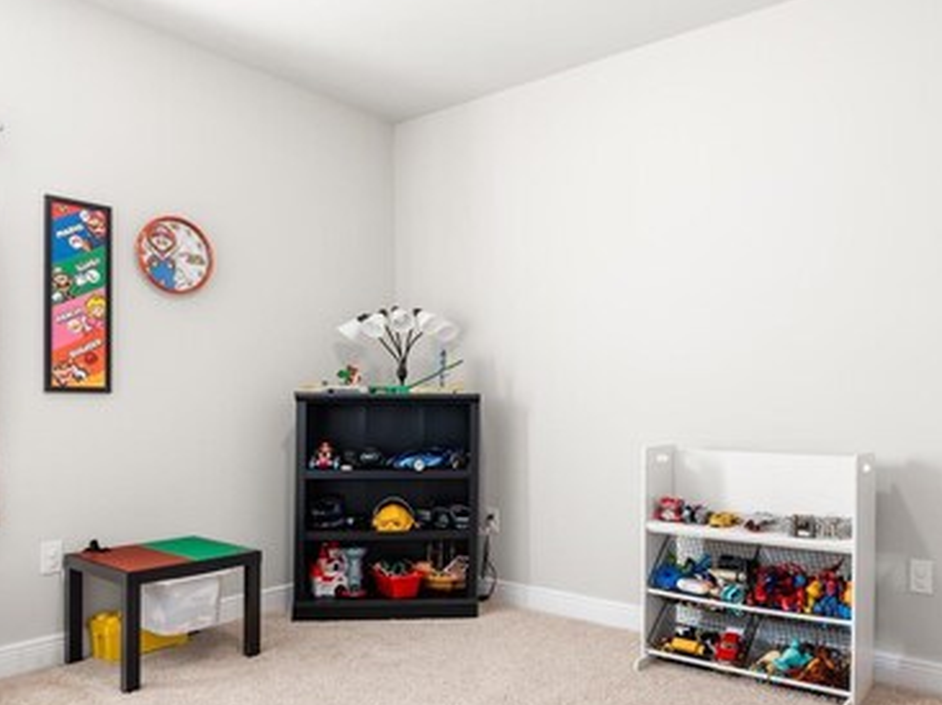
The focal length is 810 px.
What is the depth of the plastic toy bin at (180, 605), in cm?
291.4
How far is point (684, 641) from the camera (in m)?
2.97
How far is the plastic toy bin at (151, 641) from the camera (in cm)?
303.1
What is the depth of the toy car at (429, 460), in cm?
371.9
